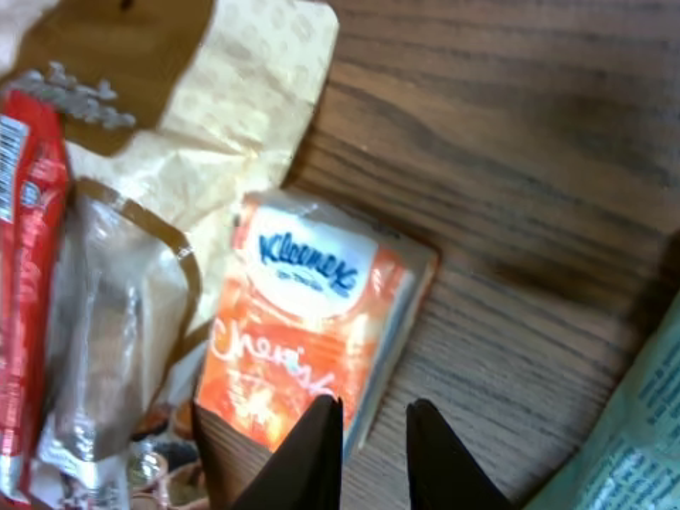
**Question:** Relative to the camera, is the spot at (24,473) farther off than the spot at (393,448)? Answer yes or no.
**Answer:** yes

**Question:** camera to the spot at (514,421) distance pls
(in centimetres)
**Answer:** 12.6 cm

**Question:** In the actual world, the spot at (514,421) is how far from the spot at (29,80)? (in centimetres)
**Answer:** 18.9 cm

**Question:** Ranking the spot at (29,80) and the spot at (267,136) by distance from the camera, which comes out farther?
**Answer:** the spot at (29,80)

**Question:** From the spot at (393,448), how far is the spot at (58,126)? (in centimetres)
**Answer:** 14.3 cm

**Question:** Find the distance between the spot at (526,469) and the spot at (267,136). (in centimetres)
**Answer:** 12.0 cm

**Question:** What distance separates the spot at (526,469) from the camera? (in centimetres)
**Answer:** 12.7 cm

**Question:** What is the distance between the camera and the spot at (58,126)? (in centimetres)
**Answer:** 14.4 cm

